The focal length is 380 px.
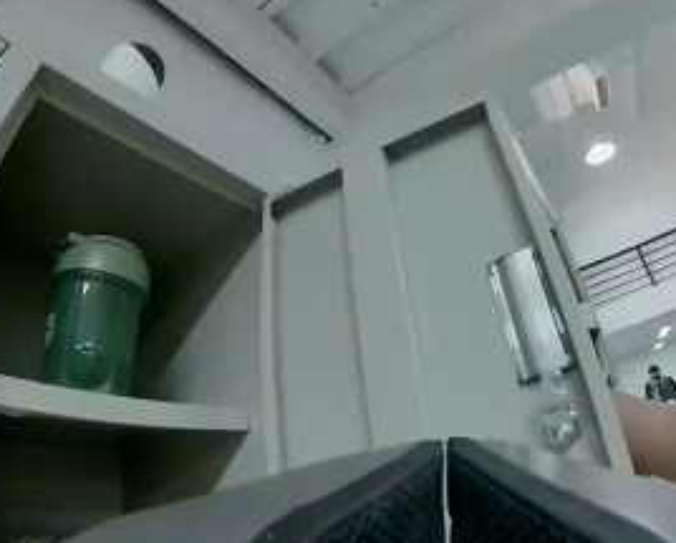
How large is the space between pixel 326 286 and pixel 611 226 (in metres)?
6.112

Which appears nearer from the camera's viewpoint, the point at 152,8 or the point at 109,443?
the point at 109,443

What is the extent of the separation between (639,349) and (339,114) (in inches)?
273.02

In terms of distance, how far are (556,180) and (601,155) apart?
0.829m

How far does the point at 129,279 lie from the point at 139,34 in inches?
36.71

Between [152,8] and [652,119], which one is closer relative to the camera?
[152,8]

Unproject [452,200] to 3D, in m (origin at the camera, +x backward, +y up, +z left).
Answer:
(-0.297, 0.058, -0.092)

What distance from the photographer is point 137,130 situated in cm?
32.2

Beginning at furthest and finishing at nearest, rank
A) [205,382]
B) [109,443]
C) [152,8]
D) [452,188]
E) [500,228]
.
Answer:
[152,8] → [109,443] → [205,382] → [452,188] → [500,228]

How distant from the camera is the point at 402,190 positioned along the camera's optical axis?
1.086 ft

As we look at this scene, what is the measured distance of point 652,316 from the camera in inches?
177.19

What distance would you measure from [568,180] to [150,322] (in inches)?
242.62

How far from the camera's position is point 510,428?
0.211m

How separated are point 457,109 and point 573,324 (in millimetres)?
215

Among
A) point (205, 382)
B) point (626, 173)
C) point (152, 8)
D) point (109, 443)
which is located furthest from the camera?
point (626, 173)

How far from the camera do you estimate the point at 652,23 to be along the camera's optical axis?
86.7 cm

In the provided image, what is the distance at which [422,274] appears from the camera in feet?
0.949

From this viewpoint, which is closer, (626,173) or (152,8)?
(152,8)

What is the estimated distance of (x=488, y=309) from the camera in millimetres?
248

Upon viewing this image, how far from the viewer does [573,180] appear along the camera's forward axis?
16.685ft

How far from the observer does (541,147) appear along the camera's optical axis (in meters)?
4.697

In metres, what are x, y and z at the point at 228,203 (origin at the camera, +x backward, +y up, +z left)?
(-0.425, 0.073, 0.121)

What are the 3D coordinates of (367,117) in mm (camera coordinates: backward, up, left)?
(-1420, 594, -94)
